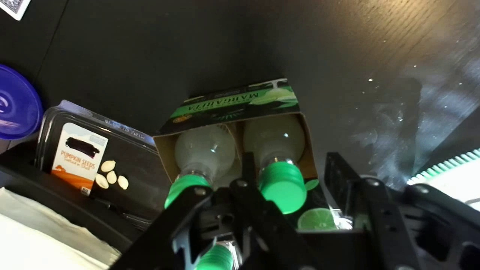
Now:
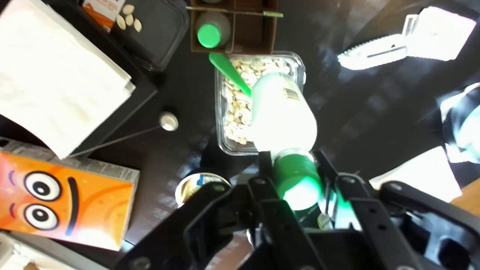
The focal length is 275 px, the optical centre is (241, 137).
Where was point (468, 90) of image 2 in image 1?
out of view
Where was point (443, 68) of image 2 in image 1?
out of view
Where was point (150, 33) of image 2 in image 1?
[141, 187]
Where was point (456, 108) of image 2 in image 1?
out of view
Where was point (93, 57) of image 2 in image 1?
[59, 260]
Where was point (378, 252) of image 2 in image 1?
on the gripper
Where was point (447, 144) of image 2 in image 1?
out of view
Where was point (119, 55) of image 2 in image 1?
[102, 228]
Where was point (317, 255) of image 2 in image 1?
on the gripper
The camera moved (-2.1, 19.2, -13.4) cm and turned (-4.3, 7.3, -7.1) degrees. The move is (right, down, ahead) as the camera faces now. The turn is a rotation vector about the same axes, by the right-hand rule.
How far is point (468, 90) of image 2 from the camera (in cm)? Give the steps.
Match in image 1: out of view, so can't triangulate
Depth ≈ 52.6 cm
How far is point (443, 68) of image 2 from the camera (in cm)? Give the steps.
Match in image 1: out of view, so can't triangulate
Depth ≈ 50.3 cm
